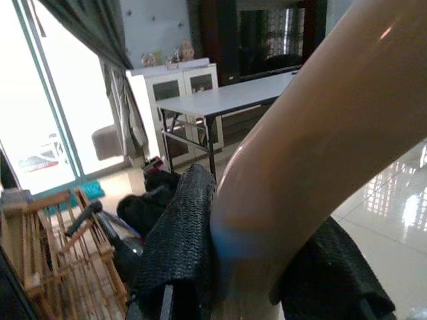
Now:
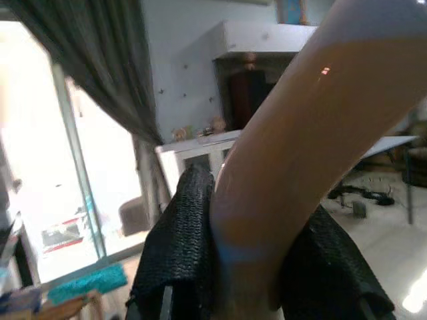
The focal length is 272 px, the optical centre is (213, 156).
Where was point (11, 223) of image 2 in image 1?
out of view
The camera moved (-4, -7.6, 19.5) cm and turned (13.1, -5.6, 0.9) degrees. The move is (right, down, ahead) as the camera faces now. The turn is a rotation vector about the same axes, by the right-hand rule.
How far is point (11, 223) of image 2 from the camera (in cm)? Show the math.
Match in image 1: out of view, so can't triangulate
Depth ≈ 118.0 cm
